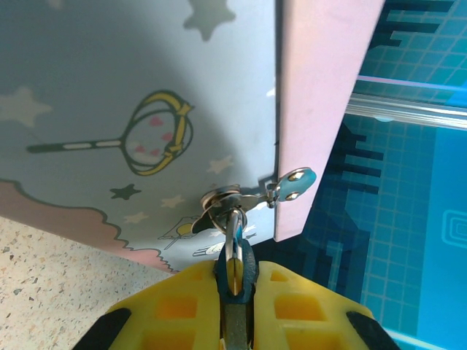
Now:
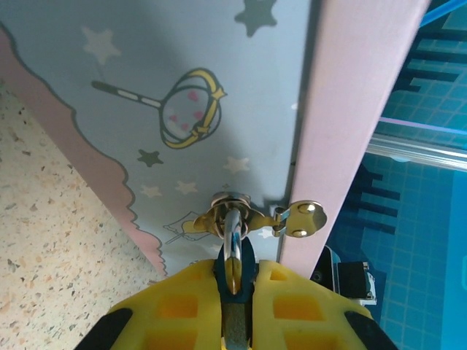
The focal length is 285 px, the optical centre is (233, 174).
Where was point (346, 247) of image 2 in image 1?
[331, 209]
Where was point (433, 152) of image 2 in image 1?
[416, 109]
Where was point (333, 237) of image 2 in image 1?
[318, 200]
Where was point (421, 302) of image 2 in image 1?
[403, 257]
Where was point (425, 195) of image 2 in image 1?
[408, 153]
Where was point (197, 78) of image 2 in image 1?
moved
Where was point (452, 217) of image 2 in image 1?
[434, 174]
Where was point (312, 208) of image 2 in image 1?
moved
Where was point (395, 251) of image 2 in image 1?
[379, 211]
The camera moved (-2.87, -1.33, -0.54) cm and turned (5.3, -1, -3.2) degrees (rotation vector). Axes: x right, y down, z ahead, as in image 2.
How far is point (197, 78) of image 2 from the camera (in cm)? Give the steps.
Match in image 1: it moved, so can't triangulate
Depth: about 4.9 cm
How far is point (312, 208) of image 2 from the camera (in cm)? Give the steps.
Match in image 1: it moved, so can't triangulate
Depth: about 8.3 cm
